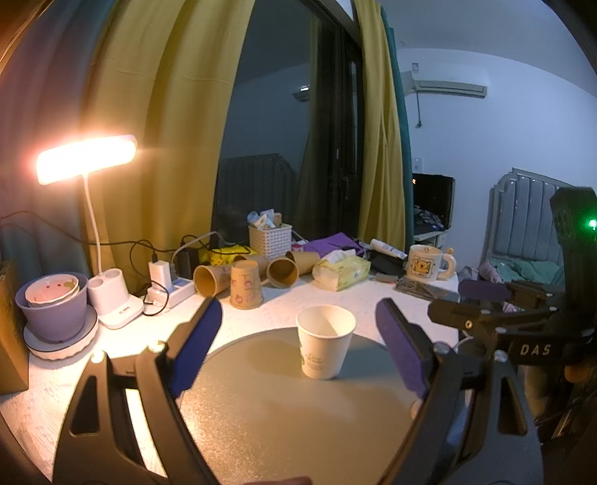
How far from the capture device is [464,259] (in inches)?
69.97

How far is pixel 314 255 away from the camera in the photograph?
599mm

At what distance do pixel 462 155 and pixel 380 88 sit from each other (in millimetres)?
1248

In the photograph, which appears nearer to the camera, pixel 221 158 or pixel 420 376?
pixel 420 376

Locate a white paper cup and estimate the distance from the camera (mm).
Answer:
[325, 341], 227 mm

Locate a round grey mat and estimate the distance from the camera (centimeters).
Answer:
(261, 410), 20.2 centimeters

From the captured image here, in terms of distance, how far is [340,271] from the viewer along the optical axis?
51.2cm

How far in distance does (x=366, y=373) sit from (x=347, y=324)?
0.08 m

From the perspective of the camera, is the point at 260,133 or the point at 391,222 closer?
the point at 260,133

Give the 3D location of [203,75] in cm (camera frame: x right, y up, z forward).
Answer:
(-21.2, 37.6, 38.5)

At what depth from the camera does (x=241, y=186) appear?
2.511 feet

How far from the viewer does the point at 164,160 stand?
1.303ft

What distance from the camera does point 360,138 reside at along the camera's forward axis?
3.792 ft

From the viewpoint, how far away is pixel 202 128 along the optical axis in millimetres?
437

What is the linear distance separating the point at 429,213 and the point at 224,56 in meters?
1.76

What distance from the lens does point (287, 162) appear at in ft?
3.42

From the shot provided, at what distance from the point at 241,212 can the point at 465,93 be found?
2412mm

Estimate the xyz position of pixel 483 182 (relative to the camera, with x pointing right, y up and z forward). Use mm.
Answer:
(1757, 554, 1568)

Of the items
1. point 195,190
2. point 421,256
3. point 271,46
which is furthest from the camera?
point 271,46
